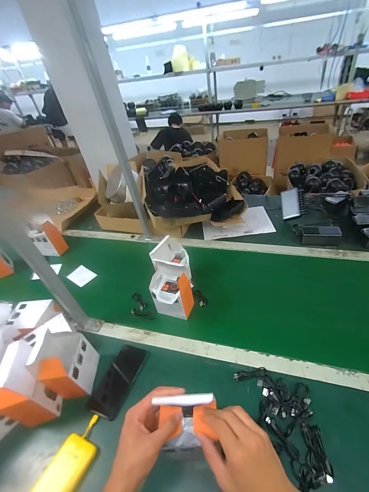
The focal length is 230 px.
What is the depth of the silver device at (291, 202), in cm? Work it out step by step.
Edge pixels: (288, 189), (291, 218)
True span ≈ 12.3 cm
Span in the image = sqrt((291 - 288)^2 + (218 - 189)^2) = 29 px
Depth = focal length * true span / span in the image = 230 * 12.3 / 29 = 97.6 cm
